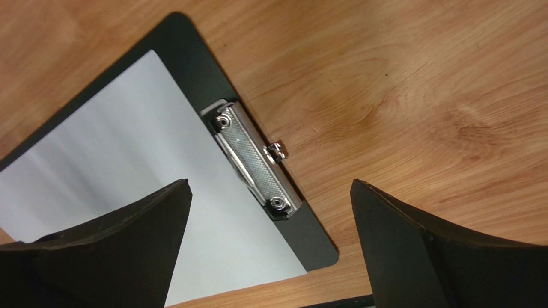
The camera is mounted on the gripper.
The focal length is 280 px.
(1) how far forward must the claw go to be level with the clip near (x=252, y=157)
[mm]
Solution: Approximately 41 millimetres
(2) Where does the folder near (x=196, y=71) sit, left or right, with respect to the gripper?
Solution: Left
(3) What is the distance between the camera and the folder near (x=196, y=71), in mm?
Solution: Approximately 179 millimetres
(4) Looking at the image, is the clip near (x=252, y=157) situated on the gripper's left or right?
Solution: Left
